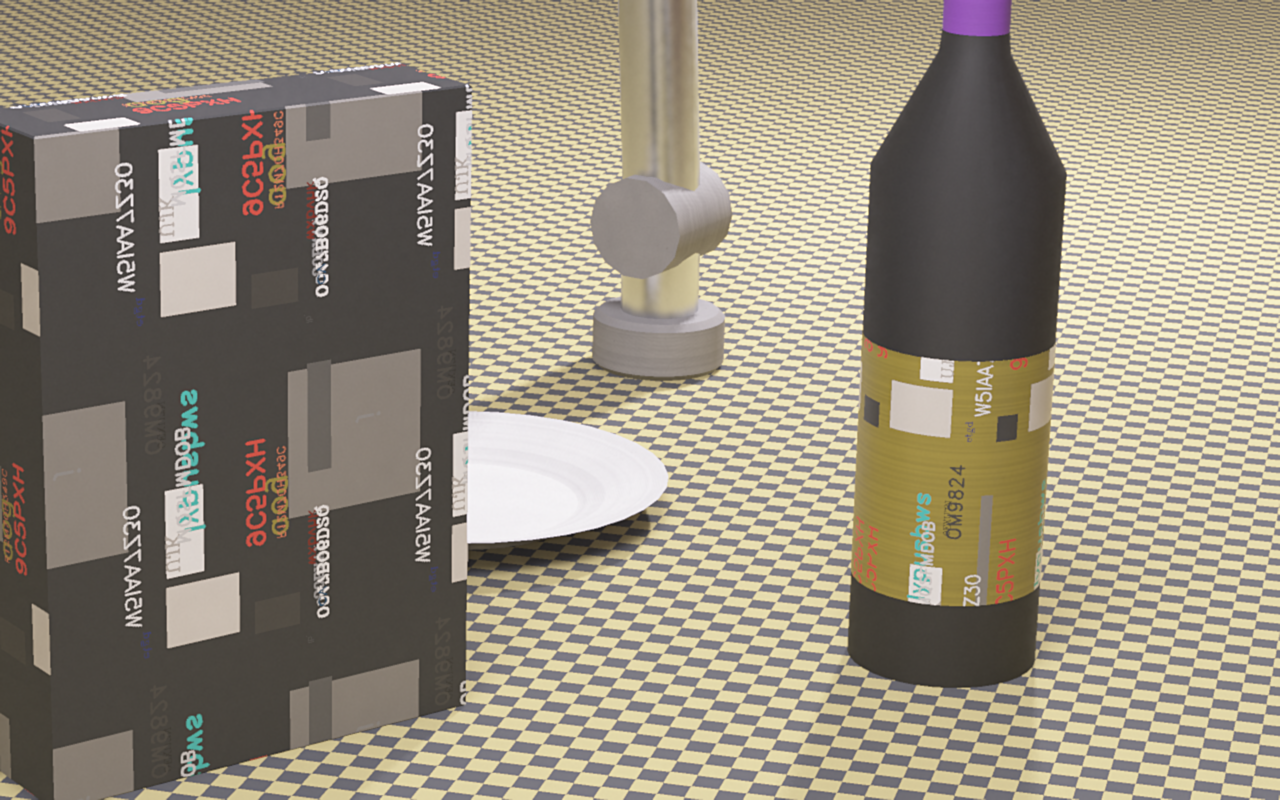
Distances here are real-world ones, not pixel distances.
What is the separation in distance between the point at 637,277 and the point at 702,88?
898mm

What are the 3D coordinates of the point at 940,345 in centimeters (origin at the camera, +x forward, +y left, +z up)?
(140.3, -13.3, 2.4)

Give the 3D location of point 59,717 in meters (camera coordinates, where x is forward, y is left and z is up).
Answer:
(1.284, 0.235, -0.128)

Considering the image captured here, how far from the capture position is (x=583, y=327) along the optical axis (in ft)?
6.620

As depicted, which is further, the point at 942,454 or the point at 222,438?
the point at 942,454

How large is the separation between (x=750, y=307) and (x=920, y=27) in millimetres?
1075

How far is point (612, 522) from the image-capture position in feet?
5.242

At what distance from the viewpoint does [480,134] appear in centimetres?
256.5

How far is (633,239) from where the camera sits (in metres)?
1.890

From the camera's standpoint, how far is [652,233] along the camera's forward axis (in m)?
1.883

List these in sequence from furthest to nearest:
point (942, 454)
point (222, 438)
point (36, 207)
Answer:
point (942, 454) → point (222, 438) → point (36, 207)

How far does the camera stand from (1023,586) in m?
1.449

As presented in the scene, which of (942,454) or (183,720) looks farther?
(942,454)

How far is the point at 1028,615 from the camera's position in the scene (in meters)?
1.459

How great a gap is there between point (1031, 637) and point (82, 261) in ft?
1.599

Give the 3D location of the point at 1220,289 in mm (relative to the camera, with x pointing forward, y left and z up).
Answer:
(2150, -393, 75)

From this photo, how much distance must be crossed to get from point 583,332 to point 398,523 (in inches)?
25.67

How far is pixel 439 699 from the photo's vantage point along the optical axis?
55.24 inches

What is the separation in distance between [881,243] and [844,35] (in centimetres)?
164.9

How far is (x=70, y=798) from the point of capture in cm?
129.7

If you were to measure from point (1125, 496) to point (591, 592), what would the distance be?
333mm

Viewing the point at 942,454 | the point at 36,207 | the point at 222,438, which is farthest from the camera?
the point at 942,454
